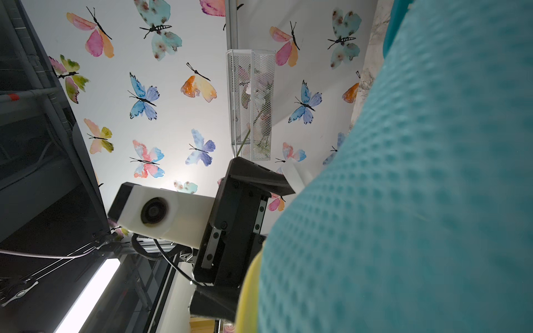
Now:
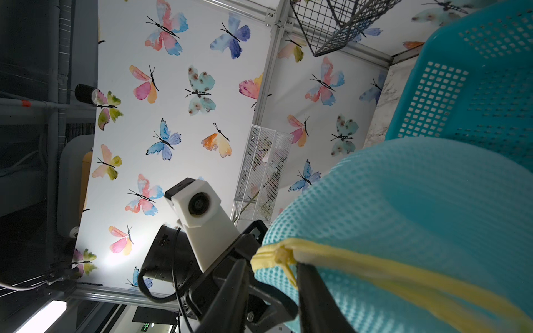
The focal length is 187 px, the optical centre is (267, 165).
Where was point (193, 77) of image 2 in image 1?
[143, 7]
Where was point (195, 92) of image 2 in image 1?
[152, 29]
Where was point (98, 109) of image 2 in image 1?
[61, 80]
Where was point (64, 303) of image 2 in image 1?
[117, 259]
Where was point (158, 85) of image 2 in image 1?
[107, 31]
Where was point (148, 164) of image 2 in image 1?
[136, 128]
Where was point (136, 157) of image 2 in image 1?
[123, 124]
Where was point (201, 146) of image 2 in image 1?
[182, 95]
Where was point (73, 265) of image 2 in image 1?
[112, 231]
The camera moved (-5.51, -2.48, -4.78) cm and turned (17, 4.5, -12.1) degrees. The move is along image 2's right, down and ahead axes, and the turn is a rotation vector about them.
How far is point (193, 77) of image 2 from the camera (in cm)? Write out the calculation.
Same point in image 1: (143, 7)
Lens distortion: small, but non-square pixels can throw off triangulation
Depth ≈ 63.5 cm
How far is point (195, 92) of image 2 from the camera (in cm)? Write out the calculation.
Same point in image 1: (152, 29)
Lens distortion: small, but non-square pixels can throw off triangulation
Depth ≈ 65.0 cm
